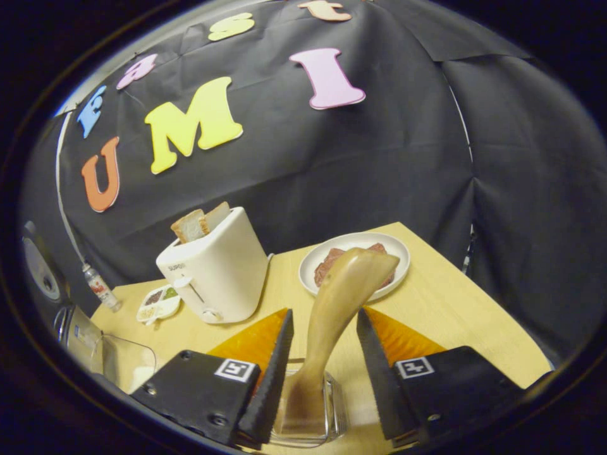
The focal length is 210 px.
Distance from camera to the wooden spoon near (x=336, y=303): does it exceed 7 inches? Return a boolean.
False
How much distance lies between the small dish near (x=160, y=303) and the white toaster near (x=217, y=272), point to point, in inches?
11.9 inches
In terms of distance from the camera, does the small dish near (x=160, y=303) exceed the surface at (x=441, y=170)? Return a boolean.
False
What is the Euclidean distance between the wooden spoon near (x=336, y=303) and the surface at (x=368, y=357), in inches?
1.8 inches
